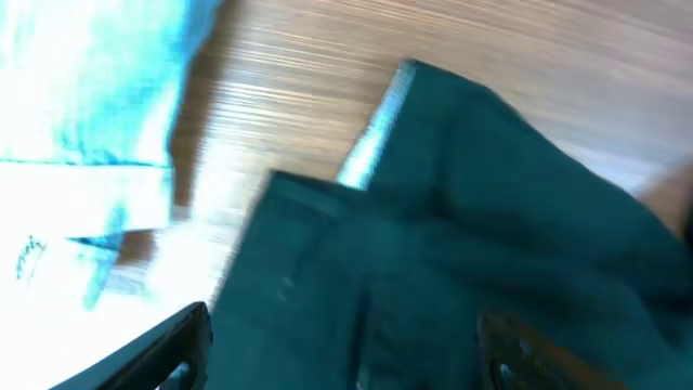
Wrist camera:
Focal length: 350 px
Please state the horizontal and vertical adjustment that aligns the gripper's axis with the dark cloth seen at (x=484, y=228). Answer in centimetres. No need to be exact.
right: 10 and down: 5
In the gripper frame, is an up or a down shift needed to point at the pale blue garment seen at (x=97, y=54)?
up
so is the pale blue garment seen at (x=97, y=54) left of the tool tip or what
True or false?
True.
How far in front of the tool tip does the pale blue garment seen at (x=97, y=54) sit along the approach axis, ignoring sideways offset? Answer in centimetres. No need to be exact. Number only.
10
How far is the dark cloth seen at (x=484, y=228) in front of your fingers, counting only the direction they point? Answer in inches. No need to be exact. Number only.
5
